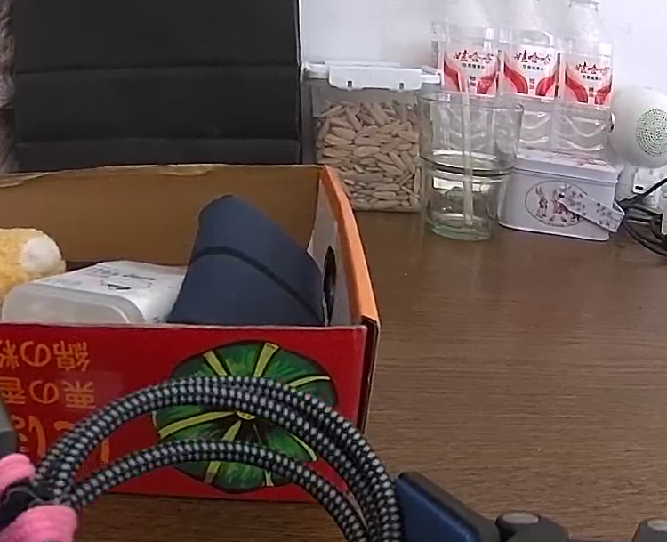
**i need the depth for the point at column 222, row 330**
19.7 cm.

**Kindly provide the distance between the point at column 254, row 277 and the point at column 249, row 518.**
9.7 cm.

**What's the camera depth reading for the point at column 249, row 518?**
21.9 cm.

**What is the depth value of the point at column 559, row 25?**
61.1 cm.

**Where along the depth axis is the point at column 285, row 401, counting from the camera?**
14.4 cm.

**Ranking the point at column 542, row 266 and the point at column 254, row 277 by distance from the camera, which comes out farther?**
The point at column 542, row 266.

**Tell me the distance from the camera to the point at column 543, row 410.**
29.8 cm.

